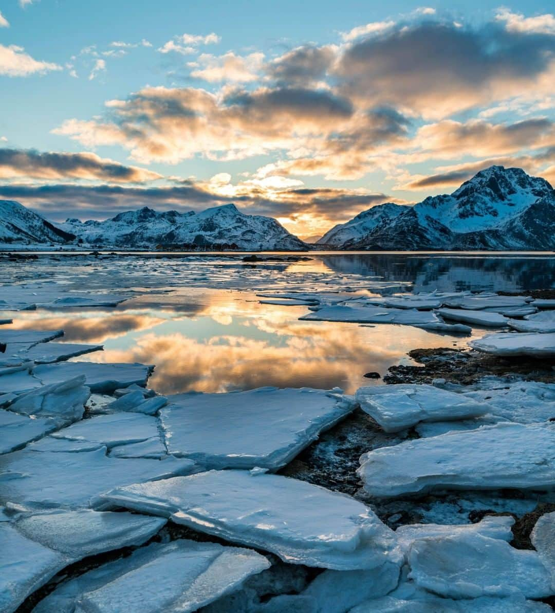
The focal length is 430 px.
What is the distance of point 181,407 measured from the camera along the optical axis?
511 centimetres

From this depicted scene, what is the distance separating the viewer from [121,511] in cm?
305

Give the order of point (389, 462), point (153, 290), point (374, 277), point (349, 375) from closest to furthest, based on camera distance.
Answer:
1. point (389, 462)
2. point (349, 375)
3. point (153, 290)
4. point (374, 277)

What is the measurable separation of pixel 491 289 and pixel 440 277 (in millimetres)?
9062

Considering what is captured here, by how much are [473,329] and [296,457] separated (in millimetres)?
8205

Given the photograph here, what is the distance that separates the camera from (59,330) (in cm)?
1023

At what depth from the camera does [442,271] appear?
37.1 meters

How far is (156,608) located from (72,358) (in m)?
6.48

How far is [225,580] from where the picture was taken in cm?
230

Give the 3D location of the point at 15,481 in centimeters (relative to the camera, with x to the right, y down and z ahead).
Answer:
(-209, 140, 342)

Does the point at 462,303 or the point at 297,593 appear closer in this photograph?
the point at 297,593

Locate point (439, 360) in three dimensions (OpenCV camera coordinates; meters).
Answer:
(2.88, 0.97, 7.64)

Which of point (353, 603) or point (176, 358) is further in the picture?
point (176, 358)

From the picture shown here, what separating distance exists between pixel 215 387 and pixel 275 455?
266 cm

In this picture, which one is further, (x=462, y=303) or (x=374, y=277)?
(x=374, y=277)

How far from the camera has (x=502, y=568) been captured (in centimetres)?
247

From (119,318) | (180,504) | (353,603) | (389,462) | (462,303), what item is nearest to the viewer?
(353,603)

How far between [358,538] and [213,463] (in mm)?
1566

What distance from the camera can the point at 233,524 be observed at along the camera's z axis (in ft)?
9.01

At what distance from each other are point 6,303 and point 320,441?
537 inches

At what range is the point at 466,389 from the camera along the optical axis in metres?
5.90

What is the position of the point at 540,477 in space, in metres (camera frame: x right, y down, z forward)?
(2.05, 1.33, 3.34)

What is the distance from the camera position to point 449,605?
89.0 inches
